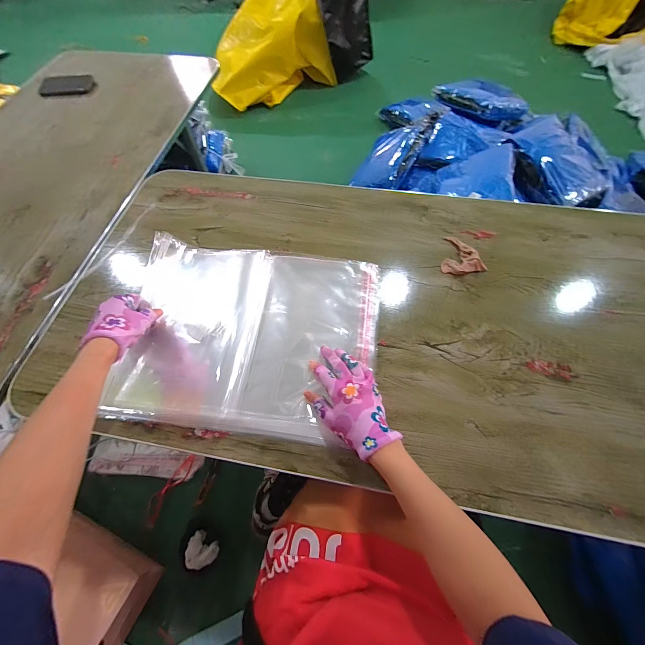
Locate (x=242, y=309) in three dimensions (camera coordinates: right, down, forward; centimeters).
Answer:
(-14.4, -2.4, 51.6)

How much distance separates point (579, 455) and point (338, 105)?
198.2 centimetres

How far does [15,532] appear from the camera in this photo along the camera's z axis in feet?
0.80

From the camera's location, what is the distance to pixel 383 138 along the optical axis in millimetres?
1255

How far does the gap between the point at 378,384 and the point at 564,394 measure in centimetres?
28.5

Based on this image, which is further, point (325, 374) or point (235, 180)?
point (235, 180)

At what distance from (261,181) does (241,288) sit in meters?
0.32

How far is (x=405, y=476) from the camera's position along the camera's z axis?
0.36 metres

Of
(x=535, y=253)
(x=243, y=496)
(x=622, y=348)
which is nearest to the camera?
(x=622, y=348)

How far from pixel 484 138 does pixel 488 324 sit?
1.01 metres

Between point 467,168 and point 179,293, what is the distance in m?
1.05

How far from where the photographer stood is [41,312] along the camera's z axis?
0.54 meters

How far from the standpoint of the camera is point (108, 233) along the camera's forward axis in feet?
2.04

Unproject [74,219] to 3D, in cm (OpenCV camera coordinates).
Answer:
(-55.8, -23.2, 64.4)

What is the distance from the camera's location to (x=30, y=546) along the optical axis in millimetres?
246

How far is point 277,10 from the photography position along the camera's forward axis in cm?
142.2

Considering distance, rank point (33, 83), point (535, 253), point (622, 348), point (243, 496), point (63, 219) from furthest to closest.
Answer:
point (33, 83), point (243, 496), point (63, 219), point (535, 253), point (622, 348)

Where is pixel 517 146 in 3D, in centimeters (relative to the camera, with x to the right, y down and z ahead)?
(66.9, -60.3, 98.3)

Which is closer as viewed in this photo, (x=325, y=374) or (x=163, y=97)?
(x=325, y=374)

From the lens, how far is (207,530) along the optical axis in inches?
29.75

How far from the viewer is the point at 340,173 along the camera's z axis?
4.305 ft

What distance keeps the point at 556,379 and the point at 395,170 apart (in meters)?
0.97

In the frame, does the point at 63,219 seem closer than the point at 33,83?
Yes
